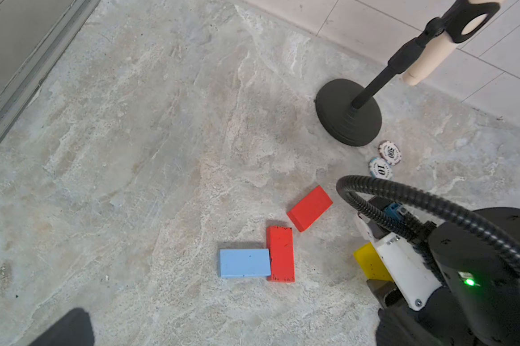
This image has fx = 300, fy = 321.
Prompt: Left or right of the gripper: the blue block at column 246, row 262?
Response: To grasp the blue block at column 246, row 262, the jaws have to slide right.

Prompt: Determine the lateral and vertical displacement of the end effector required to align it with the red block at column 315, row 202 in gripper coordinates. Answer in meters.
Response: The sideways and vertical offset from the gripper's axis to the red block at column 315, row 202 is 0.103 meters to the right and 0.148 meters down.

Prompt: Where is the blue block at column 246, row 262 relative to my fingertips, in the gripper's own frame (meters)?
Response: In the gripper's own frame, the offset from the fingertips to the blue block at column 246, row 262 is 0.012 meters to the right, 0.171 meters down and 0.183 meters forward.

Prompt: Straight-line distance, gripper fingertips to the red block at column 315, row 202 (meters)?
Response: The distance from the fingertips to the red block at column 315, row 202 is 0.311 meters.

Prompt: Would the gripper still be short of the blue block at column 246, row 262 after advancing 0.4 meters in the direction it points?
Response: No

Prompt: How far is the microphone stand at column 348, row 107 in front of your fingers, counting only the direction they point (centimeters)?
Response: To be level with the microphone stand at column 348, row 107, the gripper must still advance 38.1 centimeters.

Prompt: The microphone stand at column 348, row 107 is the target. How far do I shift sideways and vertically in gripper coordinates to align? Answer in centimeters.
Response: The in-plane displacement from the gripper axis to the microphone stand at column 348, row 107 amounts to 17.6 centimeters to the right and 7.1 centimeters down.

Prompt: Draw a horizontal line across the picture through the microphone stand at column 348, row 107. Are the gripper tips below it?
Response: Yes.

